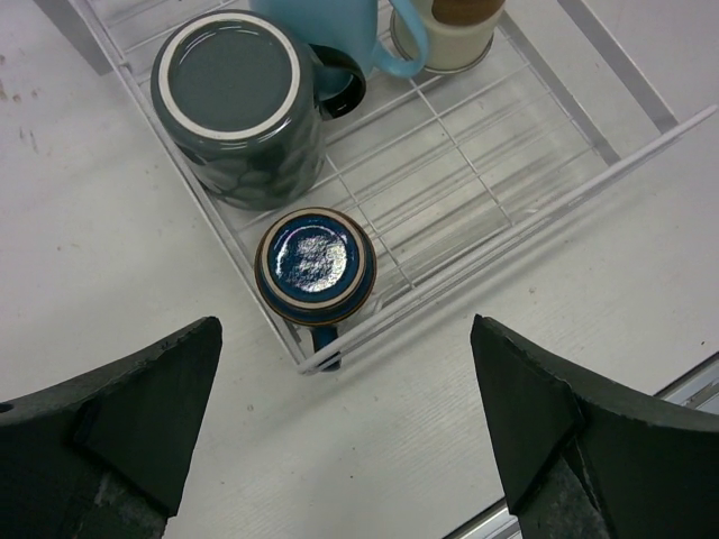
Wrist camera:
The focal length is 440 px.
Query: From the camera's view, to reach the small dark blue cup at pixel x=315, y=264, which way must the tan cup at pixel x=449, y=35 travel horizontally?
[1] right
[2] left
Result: [2] left
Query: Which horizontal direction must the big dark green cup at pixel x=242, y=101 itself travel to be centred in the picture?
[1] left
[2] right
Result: [2] right
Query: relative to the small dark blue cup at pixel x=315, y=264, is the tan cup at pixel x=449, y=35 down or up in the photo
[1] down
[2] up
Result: [2] up
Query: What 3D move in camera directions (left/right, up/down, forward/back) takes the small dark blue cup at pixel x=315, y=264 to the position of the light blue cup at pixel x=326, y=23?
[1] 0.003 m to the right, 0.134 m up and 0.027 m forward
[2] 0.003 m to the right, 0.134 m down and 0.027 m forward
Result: [1] 0.003 m to the right, 0.134 m up and 0.027 m forward
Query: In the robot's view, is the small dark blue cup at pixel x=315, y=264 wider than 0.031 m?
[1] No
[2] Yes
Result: [2] Yes
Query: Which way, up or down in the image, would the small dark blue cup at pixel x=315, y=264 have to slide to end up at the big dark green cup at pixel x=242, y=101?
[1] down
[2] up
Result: [2] up
